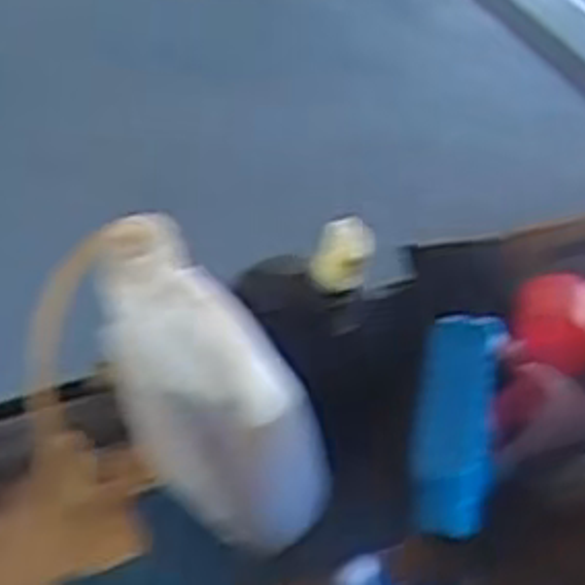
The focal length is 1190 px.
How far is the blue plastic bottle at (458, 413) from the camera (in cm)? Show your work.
Endpoints: (467, 315), (444, 537)
Real size ~ 14.4 cm
Size in pixels = sqrt((467 - 444)**2 + (537 - 315)**2) = 223 px
Depth = focal length * real size / size in pixels = 1190 * 14.4 / 223 = 76.8 cm
